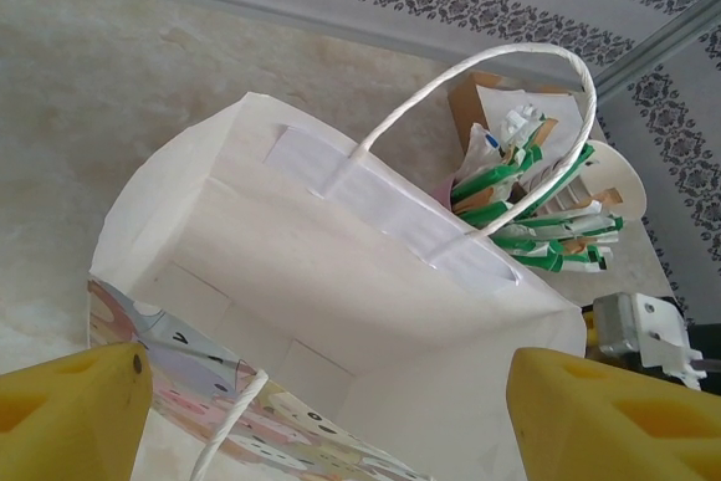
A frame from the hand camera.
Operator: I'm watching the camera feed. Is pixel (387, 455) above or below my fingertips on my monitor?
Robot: Pixel (387, 455) appears below the fingertips in the photo.
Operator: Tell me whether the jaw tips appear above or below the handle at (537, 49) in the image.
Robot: In the image, the jaw tips are below the handle at (537, 49).
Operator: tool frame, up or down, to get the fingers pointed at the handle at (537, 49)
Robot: Go up.
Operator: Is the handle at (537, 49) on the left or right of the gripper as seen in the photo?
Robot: Going by the photo, right.
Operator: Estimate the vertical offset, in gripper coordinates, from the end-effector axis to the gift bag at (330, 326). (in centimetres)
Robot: You'd move 21.1 cm down.
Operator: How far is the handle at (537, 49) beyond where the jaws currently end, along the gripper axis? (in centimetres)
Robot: 16.6 cm along the approach axis.
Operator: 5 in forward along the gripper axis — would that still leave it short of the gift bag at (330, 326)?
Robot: Yes.
